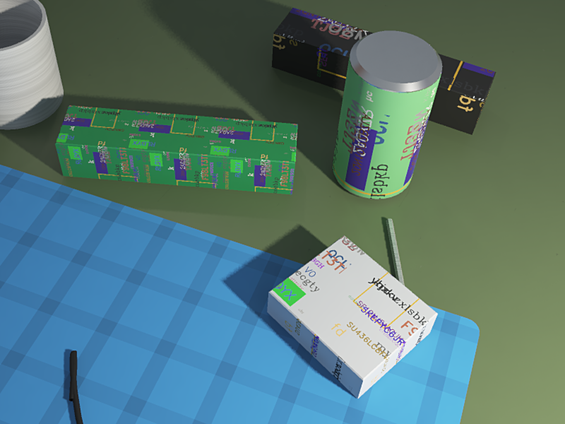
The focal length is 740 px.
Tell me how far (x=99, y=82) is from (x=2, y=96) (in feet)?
0.317

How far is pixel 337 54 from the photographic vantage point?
653 mm

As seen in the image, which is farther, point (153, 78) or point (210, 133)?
point (153, 78)

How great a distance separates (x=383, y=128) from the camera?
0.535 meters

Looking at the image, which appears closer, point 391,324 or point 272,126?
point 391,324

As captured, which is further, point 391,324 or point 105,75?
point 105,75

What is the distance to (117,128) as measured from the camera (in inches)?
22.90

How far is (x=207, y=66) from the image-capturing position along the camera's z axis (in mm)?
693

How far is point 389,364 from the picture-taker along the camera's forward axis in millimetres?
495

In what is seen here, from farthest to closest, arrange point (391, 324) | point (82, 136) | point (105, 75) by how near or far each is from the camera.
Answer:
point (105, 75) → point (82, 136) → point (391, 324)

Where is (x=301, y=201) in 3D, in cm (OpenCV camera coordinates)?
(1.5, -0.9, 59.5)

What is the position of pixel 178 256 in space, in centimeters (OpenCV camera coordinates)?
(-7.8, 3.3, 55.4)

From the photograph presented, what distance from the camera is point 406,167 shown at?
576 mm

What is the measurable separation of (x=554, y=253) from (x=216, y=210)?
0.265 metres

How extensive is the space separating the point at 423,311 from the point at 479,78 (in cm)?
23.9

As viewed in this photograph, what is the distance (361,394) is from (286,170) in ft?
0.597

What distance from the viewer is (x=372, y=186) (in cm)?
58.3

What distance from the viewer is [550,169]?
24.94 inches

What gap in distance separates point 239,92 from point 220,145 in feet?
0.370

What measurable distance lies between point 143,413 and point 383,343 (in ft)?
0.530

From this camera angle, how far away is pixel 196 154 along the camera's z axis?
569 millimetres

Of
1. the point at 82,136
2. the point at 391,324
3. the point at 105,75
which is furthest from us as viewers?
the point at 105,75

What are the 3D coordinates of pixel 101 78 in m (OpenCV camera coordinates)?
(-0.164, -0.121, 0.675)
